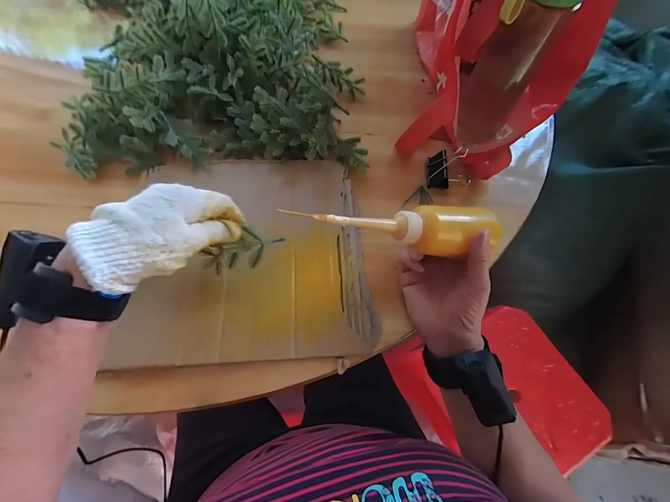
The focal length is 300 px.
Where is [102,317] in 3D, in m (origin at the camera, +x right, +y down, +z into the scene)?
(-0.168, 0.048, 0.217)

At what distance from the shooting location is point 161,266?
0.758 feet

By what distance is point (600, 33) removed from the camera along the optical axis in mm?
324

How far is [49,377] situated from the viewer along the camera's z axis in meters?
0.197

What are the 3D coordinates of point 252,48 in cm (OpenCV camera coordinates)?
(-10.9, -26.9, 39.9)

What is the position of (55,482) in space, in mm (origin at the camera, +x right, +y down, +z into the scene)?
(-198, 165, 212)

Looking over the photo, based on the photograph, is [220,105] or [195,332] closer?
[195,332]

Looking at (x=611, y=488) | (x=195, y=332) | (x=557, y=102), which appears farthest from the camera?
(x=611, y=488)

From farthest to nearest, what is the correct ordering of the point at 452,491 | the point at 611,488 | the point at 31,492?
1. the point at 611,488
2. the point at 452,491
3. the point at 31,492

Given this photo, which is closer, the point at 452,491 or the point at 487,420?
the point at 452,491

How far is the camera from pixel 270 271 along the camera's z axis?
0.334m

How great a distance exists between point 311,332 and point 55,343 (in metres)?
0.200

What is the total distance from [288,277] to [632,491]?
127.4 cm

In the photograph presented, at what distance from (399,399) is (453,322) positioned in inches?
12.04

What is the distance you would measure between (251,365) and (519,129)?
431 mm

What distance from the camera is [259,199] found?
37.6 cm

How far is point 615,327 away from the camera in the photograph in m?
0.778

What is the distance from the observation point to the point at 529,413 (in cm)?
56.7

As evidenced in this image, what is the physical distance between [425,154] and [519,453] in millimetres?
366

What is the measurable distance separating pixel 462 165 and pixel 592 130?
1.331ft

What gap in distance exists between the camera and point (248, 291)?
32.3cm

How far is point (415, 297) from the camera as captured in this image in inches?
12.56

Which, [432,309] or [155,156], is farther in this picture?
[155,156]
